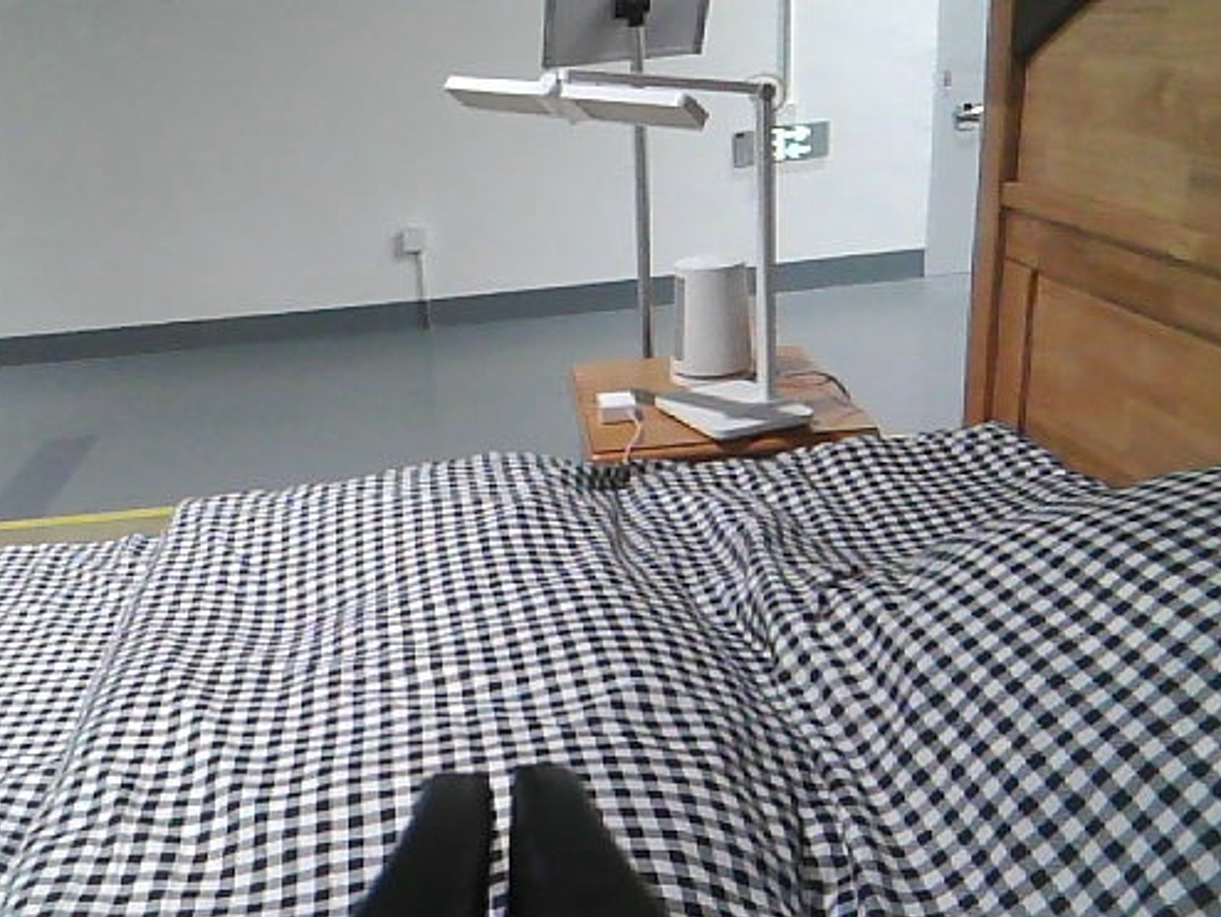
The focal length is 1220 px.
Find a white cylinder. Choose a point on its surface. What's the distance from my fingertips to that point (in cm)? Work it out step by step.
Where the fingertips would meet: pixel (497, 863), depth ≈ 12.0 cm
White cylinder: pixel (713, 347), depth ≈ 190.0 cm
Forward = object depth - fingertip depth = 190.0 - 12.0 = 178.0 cm
Right of the fingertips ≈ 33.5 cm
Down from the fingertips ≈ -35.9 cm
Total distance = √(forward² + right² + down²) = √(178.0² + 33.5² + (-35.9)²) = 184.6 cm
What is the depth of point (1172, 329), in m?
1.123
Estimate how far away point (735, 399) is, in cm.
180.5
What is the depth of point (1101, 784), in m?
0.711
